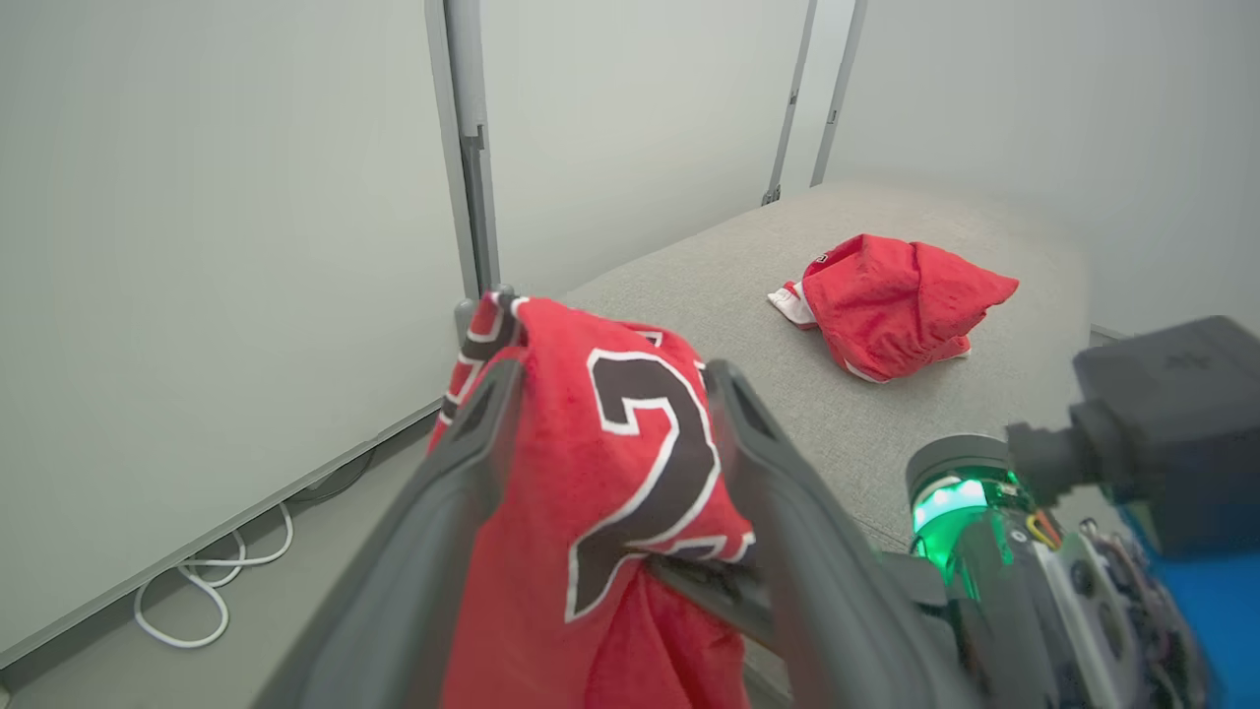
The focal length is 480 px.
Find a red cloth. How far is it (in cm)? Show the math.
Pixel: (899, 298)
Opposite edges: (805, 273), (967, 338)
Size in the image = √((967 - 805)² + (338 - 273)²) = 175 px
True size ≈ 15.7 cm
Depth = focal length · true size / size in the image = 480 · 15.7 / 175 = 43.1 cm
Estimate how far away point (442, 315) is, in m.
0.767
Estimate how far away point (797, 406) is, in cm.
42.5
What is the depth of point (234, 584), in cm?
61.6
